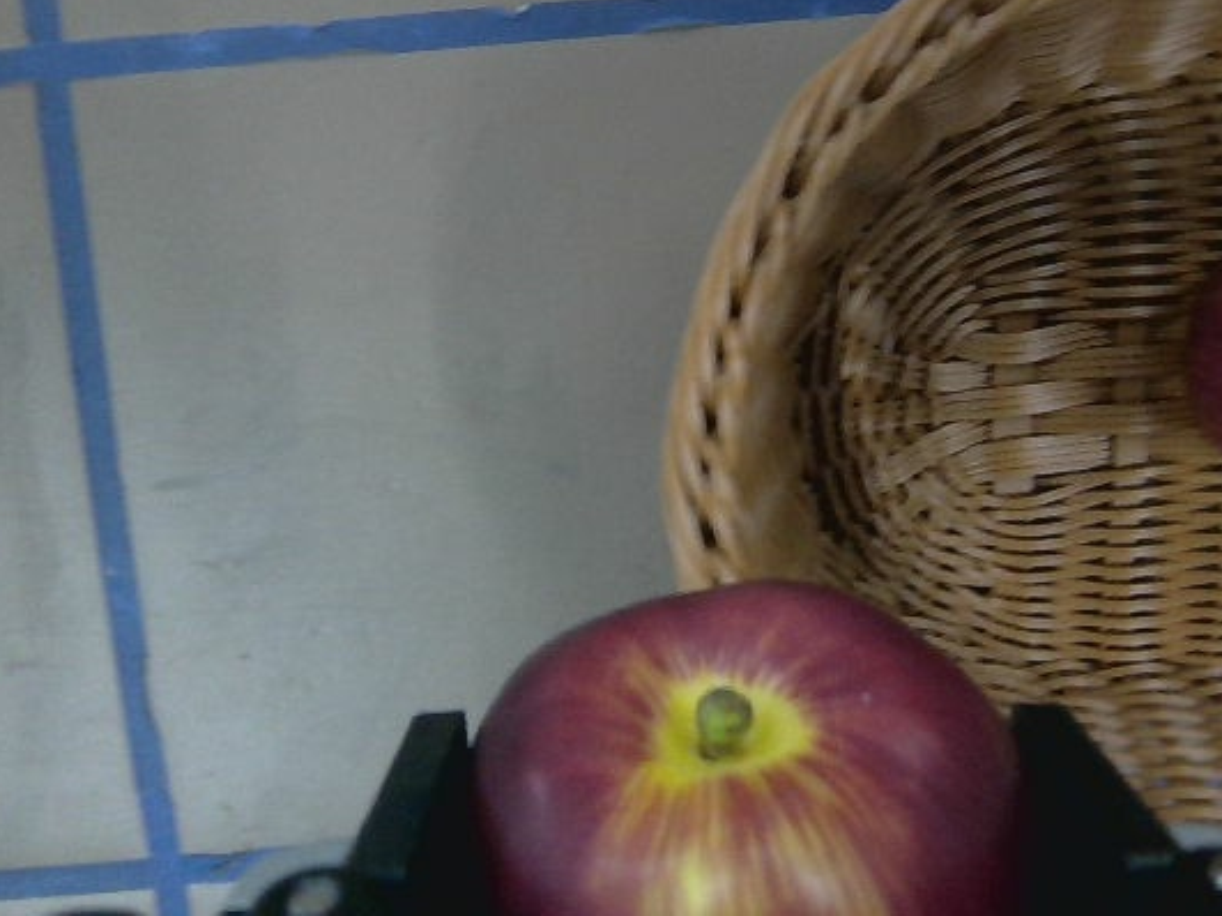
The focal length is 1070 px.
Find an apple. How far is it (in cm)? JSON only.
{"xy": [746, 749], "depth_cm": 13.2}
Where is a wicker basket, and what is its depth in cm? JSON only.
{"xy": [930, 410], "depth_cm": 29.5}
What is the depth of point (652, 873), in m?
0.124
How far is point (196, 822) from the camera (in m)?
0.321
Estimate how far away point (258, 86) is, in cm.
29.1
